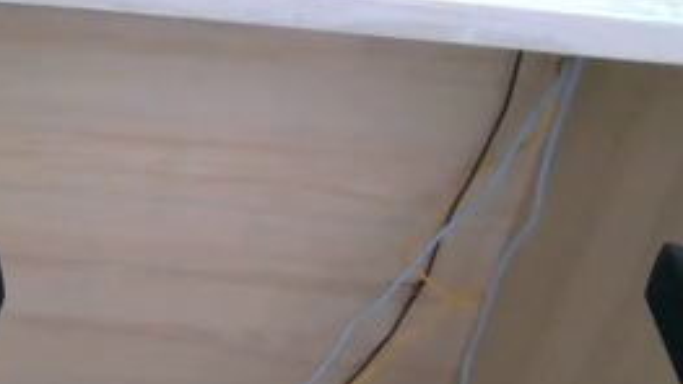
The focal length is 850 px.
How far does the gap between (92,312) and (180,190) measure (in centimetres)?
24.6

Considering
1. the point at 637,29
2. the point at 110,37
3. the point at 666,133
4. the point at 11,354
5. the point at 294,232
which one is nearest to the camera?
the point at 637,29

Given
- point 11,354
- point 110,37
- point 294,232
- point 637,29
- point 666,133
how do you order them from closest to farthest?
point 637,29
point 666,133
point 110,37
point 294,232
point 11,354

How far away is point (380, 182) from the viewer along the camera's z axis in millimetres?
998

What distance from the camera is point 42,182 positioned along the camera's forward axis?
0.98 m

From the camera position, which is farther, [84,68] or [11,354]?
[11,354]

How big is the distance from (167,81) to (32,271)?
33.4 centimetres

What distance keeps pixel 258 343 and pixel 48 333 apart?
0.937ft

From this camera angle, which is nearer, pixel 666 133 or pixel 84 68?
pixel 666 133

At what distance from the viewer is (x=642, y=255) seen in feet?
2.40

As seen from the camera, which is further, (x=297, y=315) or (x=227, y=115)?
(x=297, y=315)

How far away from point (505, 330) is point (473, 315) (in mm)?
115

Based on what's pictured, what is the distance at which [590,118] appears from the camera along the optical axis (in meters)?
0.86

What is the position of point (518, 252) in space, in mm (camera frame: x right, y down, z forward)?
(202, 74, 1015)

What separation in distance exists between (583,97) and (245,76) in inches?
13.08

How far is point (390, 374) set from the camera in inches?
47.57

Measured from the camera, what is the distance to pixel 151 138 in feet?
3.11

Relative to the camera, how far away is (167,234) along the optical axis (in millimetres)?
1036

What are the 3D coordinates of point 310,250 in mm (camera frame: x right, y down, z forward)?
(-37, 75, 1059)

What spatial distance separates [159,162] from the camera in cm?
96.8

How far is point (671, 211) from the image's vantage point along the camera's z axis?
696 mm

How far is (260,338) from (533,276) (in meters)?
0.39

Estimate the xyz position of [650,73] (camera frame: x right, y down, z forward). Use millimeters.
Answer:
(254, -93, 760)
